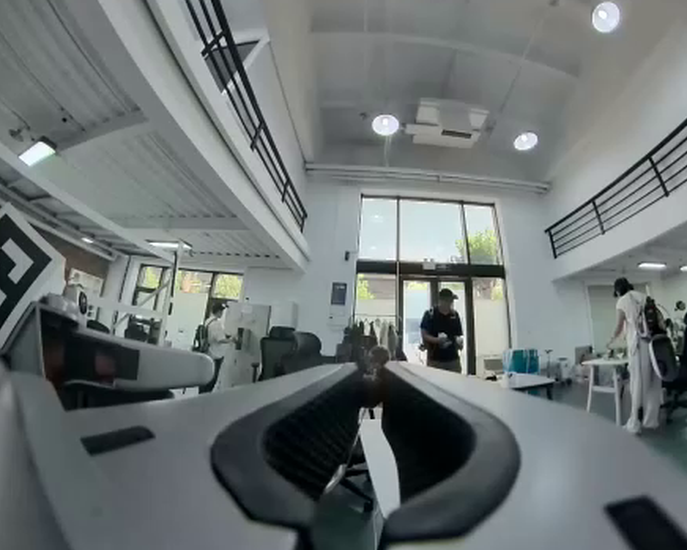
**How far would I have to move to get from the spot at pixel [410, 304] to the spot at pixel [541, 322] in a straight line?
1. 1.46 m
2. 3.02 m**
2

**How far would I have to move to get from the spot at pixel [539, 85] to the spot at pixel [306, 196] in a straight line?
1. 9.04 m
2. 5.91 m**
2

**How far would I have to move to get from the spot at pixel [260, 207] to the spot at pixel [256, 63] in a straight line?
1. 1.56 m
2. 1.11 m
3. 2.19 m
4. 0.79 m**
3

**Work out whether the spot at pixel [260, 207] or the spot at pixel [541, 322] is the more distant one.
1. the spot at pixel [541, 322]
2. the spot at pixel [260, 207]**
1

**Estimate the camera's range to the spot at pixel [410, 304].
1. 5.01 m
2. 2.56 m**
1

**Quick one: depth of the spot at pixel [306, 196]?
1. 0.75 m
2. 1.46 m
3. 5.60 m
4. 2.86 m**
3

